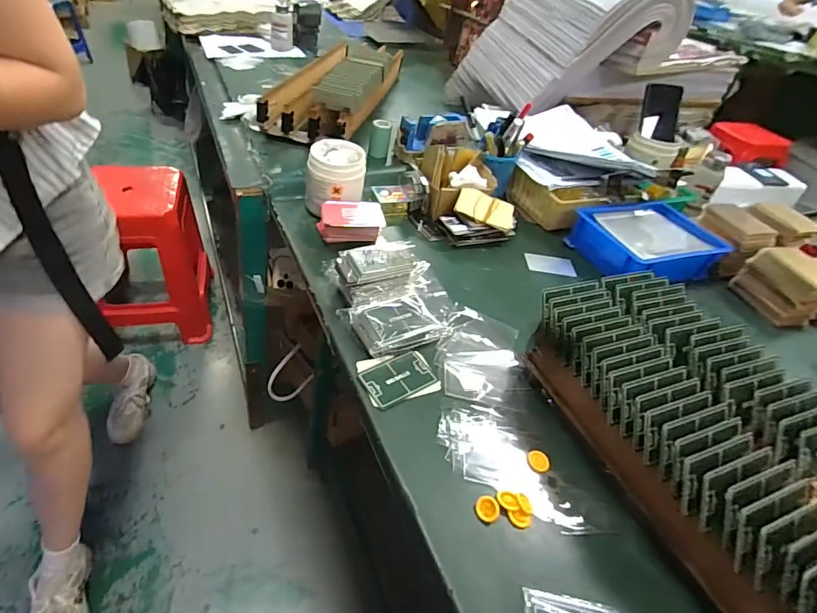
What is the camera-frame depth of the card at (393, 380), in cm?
50.9
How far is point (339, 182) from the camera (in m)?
0.69
